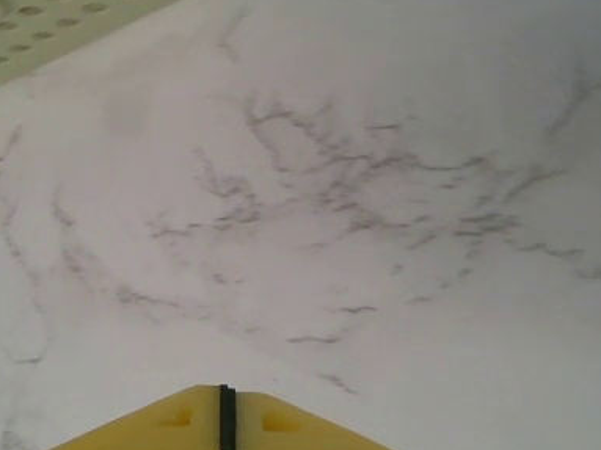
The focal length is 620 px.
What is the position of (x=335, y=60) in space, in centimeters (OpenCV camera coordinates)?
(1.0, -4.8, 18.0)

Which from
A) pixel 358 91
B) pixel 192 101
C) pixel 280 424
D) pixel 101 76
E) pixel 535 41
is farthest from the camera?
pixel 101 76

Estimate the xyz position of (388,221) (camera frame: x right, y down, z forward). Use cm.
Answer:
(2.3, -0.1, 17.1)

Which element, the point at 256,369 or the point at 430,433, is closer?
the point at 430,433

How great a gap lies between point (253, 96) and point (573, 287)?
10.4 cm

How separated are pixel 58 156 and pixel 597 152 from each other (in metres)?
0.192

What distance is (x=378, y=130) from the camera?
0.172 meters

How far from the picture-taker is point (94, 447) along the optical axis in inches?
2.82

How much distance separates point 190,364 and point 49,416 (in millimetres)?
80

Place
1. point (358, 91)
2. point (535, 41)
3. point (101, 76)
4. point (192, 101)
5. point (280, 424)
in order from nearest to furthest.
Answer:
point (280, 424) < point (535, 41) < point (358, 91) < point (192, 101) < point (101, 76)

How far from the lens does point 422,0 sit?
0.167m

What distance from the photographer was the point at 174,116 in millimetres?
211

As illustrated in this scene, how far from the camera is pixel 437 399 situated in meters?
0.163

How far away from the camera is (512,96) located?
15.5cm

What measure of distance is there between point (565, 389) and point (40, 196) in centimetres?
20.2

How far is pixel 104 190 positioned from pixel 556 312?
15.7cm

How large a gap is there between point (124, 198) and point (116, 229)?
12 millimetres

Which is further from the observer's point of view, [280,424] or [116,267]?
[116,267]

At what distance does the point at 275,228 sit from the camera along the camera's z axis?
0.620 feet

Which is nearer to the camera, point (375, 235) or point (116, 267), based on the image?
point (375, 235)

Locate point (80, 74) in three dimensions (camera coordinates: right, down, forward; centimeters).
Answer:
(-8.9, -6.1, 23.9)

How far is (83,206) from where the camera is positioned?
23.4cm

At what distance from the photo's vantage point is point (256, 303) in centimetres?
19.2
